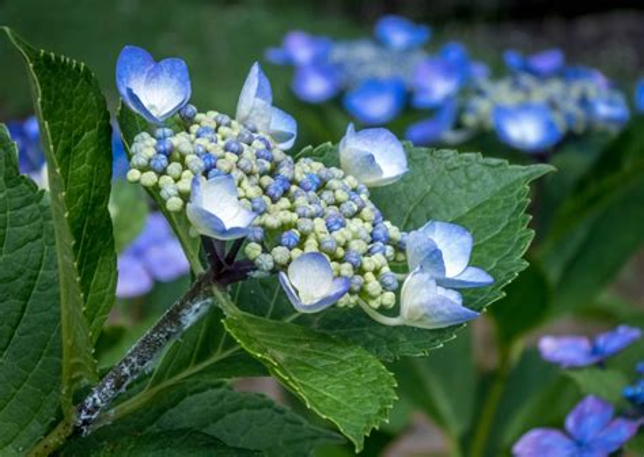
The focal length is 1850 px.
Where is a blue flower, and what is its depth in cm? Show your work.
Location: (586, 347)
Edge pixels: (541, 355), (640, 336)
Span in pixels = sqrt((640 - 541)^2 + (355 - 336)^2) = 101 px
True span ≈ 3.7 cm
Depth = focal length * true span / span in pixels = 1850 * 3.7 / 101 = 67.8 cm
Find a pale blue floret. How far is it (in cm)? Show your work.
Location: (264, 109)
Edge pixels: (246, 78), (290, 147)
Span in pixels = sqrt((290 - 246)^2 + (147 - 78)^2) = 82 px
True span ≈ 2.4 cm
Depth = focal length * true span / span in pixels = 1850 * 2.4 / 82 = 54.1 cm
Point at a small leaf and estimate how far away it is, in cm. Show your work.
Location: (75, 200)
Edge pixels: (64, 59), (69, 412)
Span in pixels = sqrt((69 - 64)^2 + (412 - 59)^2) = 353 px
True span ≈ 9.4 cm
Depth = focal length * true span / span in pixels = 1850 * 9.4 / 353 = 49.3 cm
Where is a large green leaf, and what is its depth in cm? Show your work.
Location: (455, 203)
Edge pixels: (363, 344), (499, 162)
Span in pixels = sqrt((499 - 363)^2 + (344 - 162)^2) = 227 px
True span ≈ 6.7 cm
Depth = focal length * true span / span in pixels = 1850 * 6.7 / 227 = 54.6 cm
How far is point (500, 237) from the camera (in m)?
0.54
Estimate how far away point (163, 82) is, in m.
0.52
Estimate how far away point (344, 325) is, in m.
0.52
